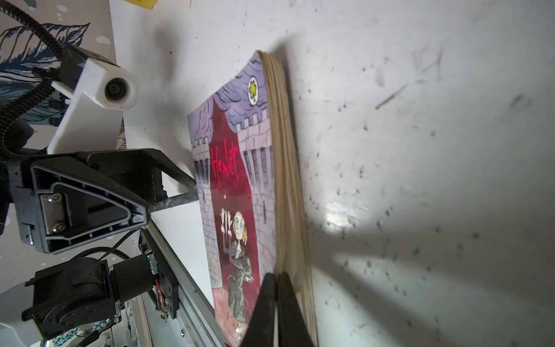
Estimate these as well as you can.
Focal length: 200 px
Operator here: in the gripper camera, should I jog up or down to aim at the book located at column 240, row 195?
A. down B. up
B. up
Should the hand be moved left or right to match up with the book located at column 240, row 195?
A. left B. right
A. left
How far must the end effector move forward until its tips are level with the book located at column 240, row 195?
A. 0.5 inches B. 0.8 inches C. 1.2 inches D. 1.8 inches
D. 1.8 inches
